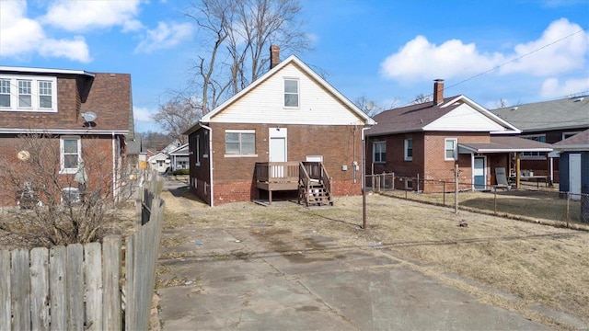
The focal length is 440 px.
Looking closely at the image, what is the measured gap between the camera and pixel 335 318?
5727 mm

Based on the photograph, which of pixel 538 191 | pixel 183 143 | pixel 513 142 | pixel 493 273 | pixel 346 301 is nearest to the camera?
pixel 346 301

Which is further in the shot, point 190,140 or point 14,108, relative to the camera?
point 190,140

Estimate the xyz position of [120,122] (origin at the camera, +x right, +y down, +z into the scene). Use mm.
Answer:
(-7531, -1848, 18844)

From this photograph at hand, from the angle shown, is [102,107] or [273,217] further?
[102,107]

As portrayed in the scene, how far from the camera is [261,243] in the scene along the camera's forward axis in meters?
10.8

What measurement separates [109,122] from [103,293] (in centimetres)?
1661

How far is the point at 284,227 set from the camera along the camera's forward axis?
43.4 ft

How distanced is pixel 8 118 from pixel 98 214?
44.8 feet

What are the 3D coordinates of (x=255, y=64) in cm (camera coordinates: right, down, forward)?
(-396, -1020, 4419)

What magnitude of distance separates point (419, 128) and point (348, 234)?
14644mm

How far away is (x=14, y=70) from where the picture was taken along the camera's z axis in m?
17.8

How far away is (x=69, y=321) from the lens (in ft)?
12.0

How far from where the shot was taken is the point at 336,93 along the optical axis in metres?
21.6

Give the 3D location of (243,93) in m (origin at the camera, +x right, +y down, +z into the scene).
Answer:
(-2.35, -3.33, 20.09)

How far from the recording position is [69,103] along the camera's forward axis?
61.4 feet

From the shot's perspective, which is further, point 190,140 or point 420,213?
point 190,140

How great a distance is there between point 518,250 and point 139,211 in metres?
9.03

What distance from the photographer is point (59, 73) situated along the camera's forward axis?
60.4 feet

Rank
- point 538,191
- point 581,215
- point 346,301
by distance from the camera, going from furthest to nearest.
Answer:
point 538,191
point 581,215
point 346,301

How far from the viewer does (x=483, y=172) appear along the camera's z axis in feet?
87.0

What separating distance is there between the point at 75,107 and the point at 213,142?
5997mm

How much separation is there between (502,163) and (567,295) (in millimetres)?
22170
